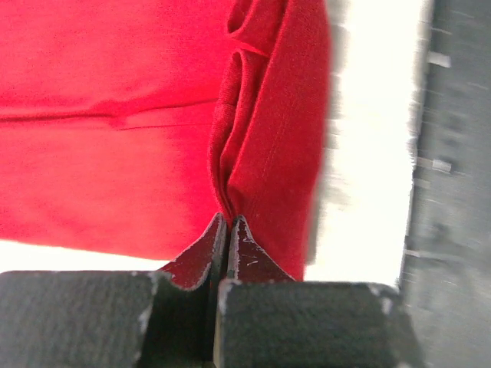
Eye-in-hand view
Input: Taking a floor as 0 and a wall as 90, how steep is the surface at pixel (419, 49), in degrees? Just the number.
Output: 0
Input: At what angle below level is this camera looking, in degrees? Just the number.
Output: 68
